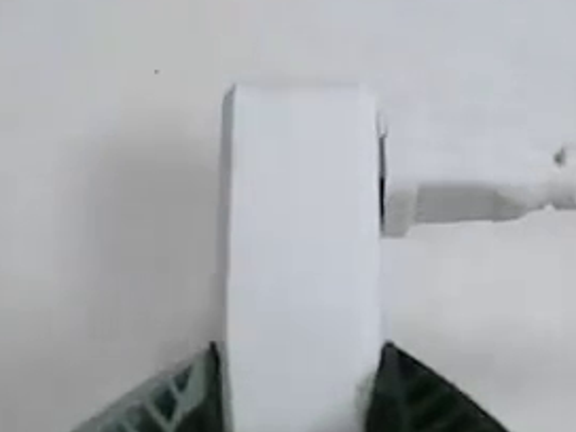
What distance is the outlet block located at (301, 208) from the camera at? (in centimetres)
12.4
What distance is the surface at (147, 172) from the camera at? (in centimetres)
17.1
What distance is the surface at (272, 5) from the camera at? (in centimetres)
17.0
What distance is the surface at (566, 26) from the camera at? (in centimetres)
16.1
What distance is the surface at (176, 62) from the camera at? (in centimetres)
17.2
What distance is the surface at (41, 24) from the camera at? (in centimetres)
17.7
